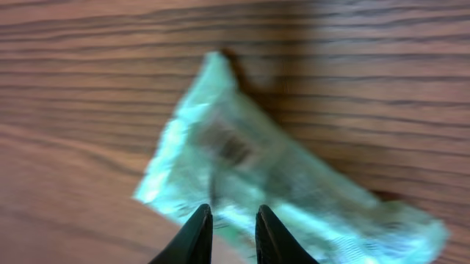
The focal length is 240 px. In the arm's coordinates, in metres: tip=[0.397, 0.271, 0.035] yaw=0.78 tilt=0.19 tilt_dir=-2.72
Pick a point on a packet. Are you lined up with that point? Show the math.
Packet: pixel (229, 164)
Going straight down, the gripper lands at: (242, 182)
Error right in the image ~ -0.006 m
Error up in the image ~ 0.009 m
Image right, in the arm's axes = (cos(yaw), sin(yaw)) = (cos(0.78), sin(0.78)) = (0.711, 0.703)
Image up, in the arm's axes = (-sin(yaw), cos(yaw)) = (-0.703, 0.711)
Move = error right * image right + error up * image up = -0.006 * (0.711, 0.703) + 0.009 * (-0.703, 0.711) = (-0.011, 0.002) m
New position = tip + move = (0.397, 0.271) + (-0.011, 0.002) = (0.386, 0.273) m
Length of the move = sqrt((-0.011)**2 + 0.002**2) = 0.011 m
Lined up (within 0.02 m)? 0.011 < 0.02, so yes
